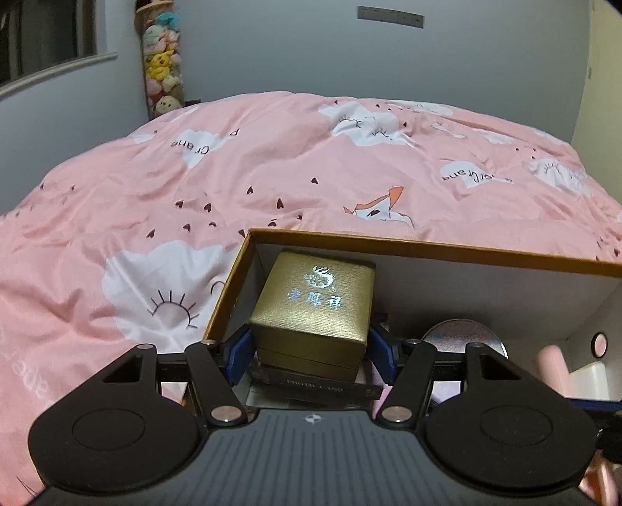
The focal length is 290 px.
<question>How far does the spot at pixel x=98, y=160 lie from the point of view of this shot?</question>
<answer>around 18.6 inches</answer>
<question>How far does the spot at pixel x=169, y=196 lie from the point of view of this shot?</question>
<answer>around 15.3 inches</answer>
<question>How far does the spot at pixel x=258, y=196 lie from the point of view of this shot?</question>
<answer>around 15.8 inches</answer>
